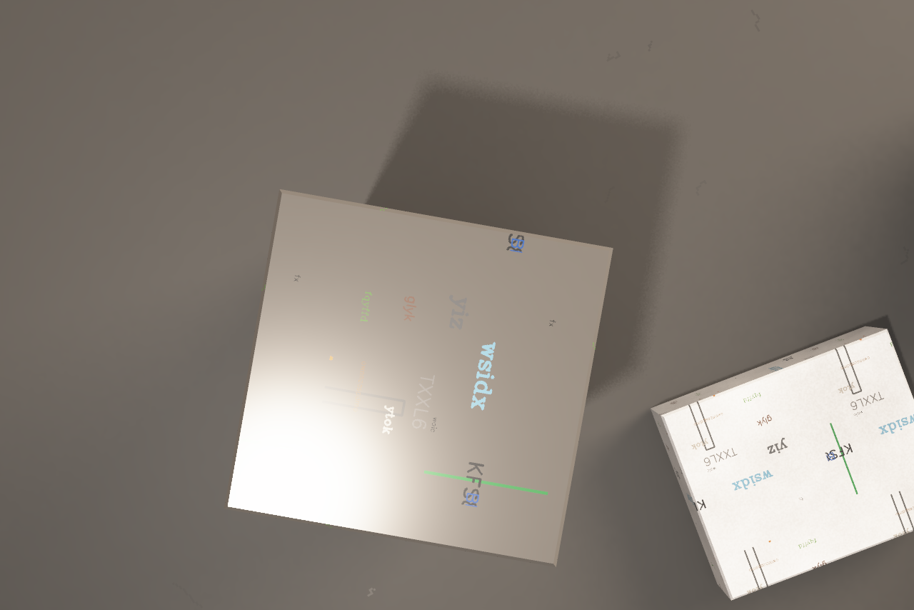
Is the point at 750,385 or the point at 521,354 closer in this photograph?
the point at 521,354

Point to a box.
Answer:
(796, 460)

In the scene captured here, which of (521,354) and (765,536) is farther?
(765,536)

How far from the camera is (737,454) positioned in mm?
475

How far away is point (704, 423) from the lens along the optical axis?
0.475 metres

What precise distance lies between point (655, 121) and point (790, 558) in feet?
0.538

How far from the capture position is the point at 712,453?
47.5 cm

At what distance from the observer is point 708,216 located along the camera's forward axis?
1.641 feet

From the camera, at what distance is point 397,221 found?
0.290 metres

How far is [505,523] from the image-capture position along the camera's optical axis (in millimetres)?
291

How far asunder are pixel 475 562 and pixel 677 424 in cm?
9.3

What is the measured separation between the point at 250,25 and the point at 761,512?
0.834 ft

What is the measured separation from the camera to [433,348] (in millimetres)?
290

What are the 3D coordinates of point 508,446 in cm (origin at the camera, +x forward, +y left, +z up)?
(29.1, -1.1, -3.0)

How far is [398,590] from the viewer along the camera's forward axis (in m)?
0.503

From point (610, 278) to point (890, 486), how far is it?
123 millimetres

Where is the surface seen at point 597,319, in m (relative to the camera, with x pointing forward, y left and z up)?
(0.290, -0.030, -0.003)
